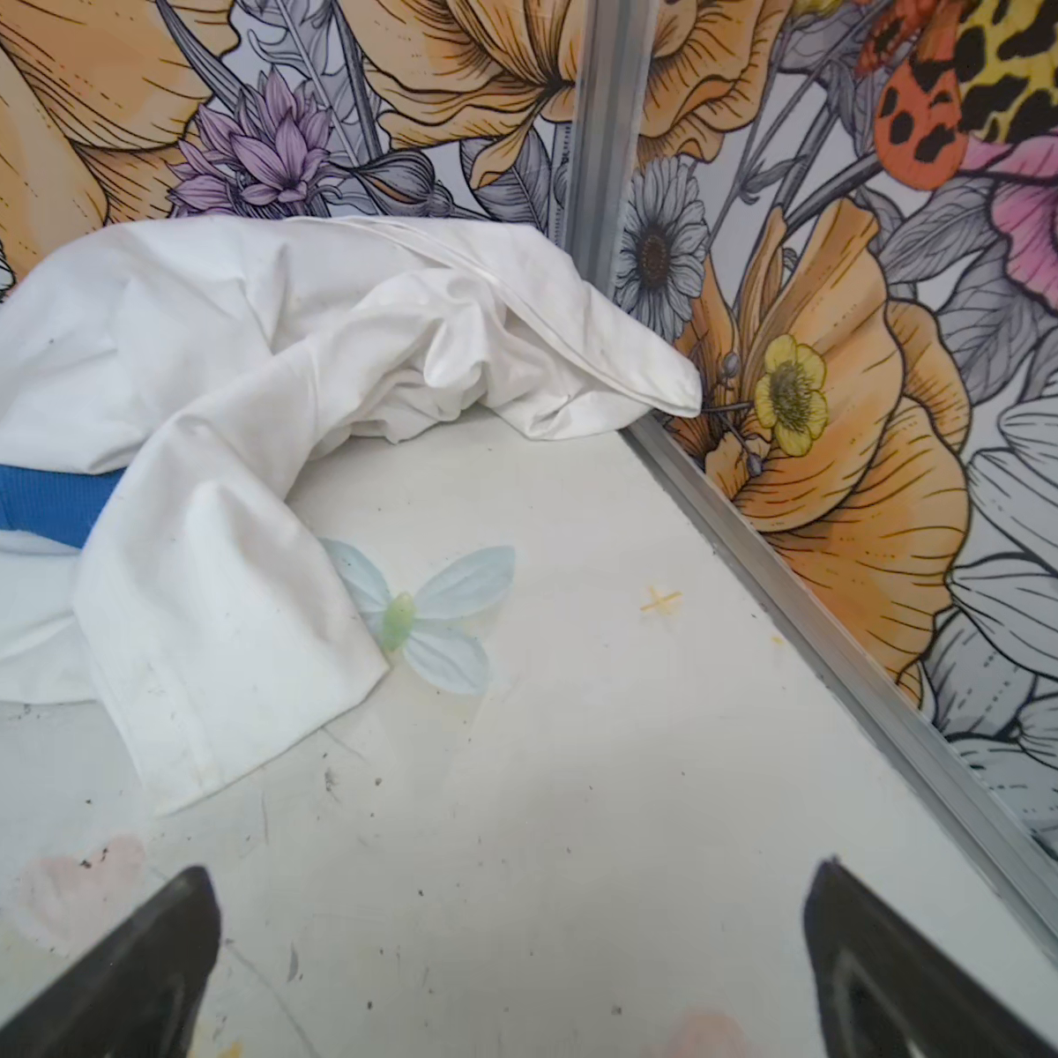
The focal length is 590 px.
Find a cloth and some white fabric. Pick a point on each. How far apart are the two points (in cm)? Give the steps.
Cloth: at (47, 504), depth ≈ 24.2 cm
White fabric: at (200, 346), depth ≈ 25.0 cm
Offset in the image plane ≈ 8.6 cm
Depth offset = 25.0 - 24.2 = 0.8 cm
Distance = √(offset in the image plane² + depth offset²) = √(8.6² + 0.8²) = 8.6 cm
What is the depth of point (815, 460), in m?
0.338
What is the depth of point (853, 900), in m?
0.081
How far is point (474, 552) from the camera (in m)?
0.296
